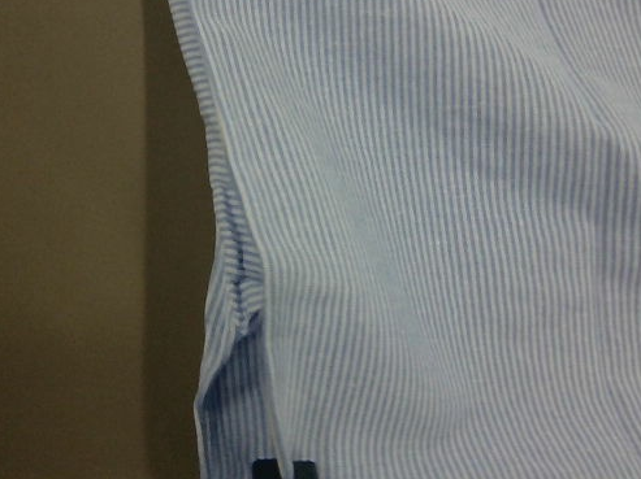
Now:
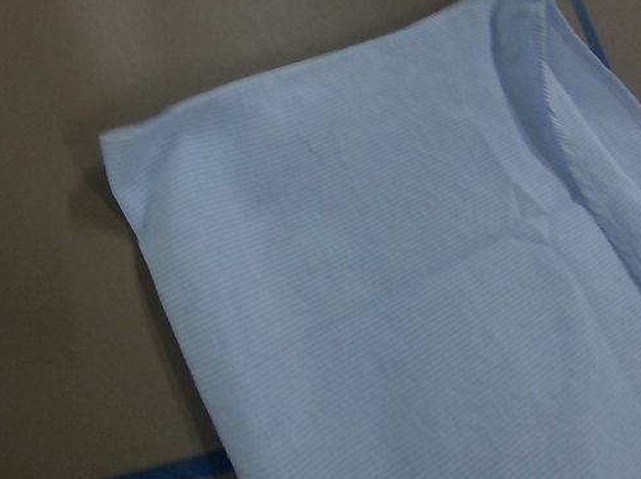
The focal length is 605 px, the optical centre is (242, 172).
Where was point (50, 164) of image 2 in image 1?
out of view
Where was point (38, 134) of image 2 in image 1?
out of view
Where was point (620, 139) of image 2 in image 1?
out of view
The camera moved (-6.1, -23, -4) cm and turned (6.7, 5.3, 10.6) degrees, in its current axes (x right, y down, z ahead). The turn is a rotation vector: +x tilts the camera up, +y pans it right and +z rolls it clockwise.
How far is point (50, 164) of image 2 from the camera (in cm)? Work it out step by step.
Match in image 1: out of view, so can't triangulate
Estimated depth ≈ 28.9 cm
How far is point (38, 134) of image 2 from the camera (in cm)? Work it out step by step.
Match in image 1: out of view, so can't triangulate
Estimated depth ≈ 29.2 cm
